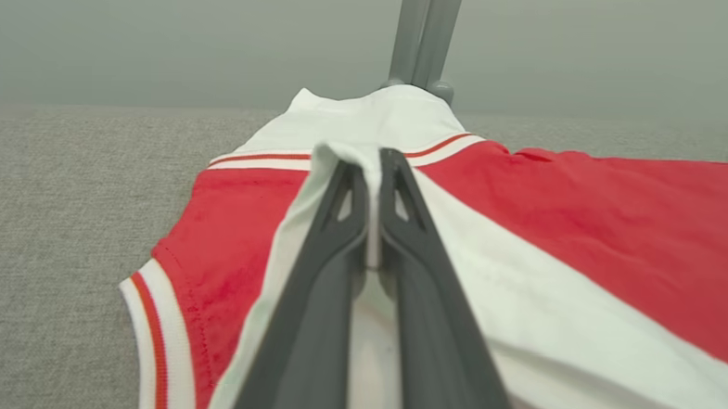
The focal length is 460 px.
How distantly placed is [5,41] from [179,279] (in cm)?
52.6

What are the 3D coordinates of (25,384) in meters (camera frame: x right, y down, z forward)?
(-0.108, 0.057, 0.147)

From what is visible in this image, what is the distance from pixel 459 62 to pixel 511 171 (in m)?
0.39

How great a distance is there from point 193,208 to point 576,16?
0.57 m

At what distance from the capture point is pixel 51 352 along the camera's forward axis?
0.509ft

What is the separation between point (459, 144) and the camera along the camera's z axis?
26.3 cm

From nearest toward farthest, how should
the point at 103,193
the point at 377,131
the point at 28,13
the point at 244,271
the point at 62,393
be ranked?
1. the point at 62,393
2. the point at 244,271
3. the point at 103,193
4. the point at 377,131
5. the point at 28,13

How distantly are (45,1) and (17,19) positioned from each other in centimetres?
4.5

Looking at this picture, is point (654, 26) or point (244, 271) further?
point (654, 26)

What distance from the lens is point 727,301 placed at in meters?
0.21

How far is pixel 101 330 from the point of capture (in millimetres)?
163

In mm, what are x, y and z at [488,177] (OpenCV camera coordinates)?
(68, -15, 247)

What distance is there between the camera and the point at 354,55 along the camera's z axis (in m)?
0.57

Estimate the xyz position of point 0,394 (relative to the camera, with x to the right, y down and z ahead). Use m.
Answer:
(-0.114, 0.060, 0.144)

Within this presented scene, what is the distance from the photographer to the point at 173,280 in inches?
6.76

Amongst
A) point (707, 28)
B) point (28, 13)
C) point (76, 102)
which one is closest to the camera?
point (28, 13)

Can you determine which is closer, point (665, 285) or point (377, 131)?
point (665, 285)

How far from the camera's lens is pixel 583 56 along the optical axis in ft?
2.02

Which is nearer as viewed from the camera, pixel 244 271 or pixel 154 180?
pixel 244 271

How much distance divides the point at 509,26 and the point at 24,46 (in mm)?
604

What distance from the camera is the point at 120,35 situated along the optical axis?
1.662 feet

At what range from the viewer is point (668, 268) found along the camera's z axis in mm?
220

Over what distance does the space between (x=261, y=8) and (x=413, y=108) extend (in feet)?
1.02
